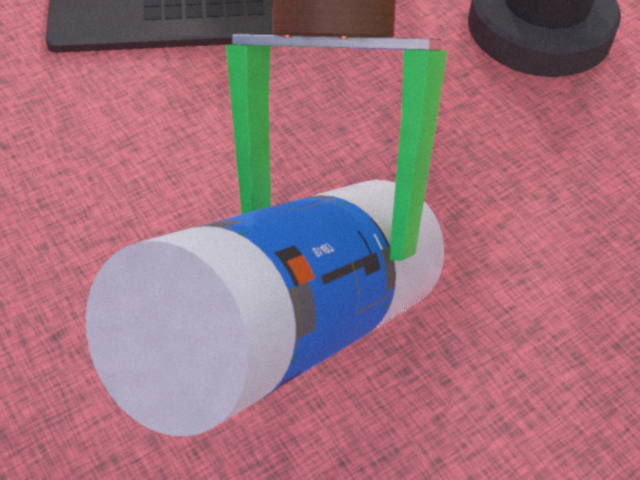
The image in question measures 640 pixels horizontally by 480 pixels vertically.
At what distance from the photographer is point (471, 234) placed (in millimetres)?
728

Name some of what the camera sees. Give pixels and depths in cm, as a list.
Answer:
- bottle [250,303]: 39.2 cm

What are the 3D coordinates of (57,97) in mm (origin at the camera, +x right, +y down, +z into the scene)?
(-227, -123, 803)

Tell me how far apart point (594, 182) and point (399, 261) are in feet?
1.012

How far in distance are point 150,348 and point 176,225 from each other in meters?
0.318

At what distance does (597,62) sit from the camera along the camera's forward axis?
0.848 metres

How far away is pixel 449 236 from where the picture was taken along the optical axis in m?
0.725

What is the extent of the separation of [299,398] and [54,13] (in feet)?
1.473

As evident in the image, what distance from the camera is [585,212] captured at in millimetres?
747

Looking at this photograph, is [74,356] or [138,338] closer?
[138,338]

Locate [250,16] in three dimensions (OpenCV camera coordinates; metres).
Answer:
(-0.065, -0.208, 0.862)

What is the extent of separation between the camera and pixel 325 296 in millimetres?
446

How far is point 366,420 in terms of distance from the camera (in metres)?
0.624

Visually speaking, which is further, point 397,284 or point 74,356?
point 74,356

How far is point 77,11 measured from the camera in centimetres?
85.6

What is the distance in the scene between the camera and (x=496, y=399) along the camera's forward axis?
63.8 centimetres

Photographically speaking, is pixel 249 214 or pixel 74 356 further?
pixel 74 356

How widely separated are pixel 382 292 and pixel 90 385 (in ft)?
0.784
